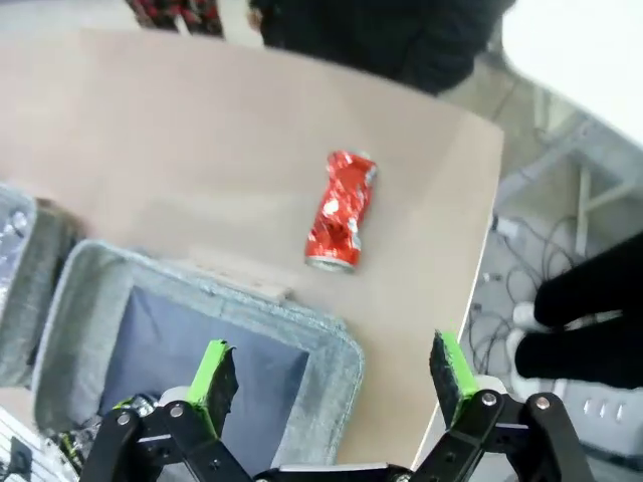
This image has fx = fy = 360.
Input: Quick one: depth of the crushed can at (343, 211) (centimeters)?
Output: Roughly 35.4 centimeters from the viewpoint.
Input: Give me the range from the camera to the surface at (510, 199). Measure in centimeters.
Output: Approximately 131.9 centimeters.
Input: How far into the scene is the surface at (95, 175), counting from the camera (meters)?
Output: Depth: 0.395 meters.
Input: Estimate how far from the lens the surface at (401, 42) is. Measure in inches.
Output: It's 17.4 inches away.
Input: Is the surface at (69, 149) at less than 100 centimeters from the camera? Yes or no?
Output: Yes
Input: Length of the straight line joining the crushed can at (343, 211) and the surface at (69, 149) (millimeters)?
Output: Approximately 383 millimeters.
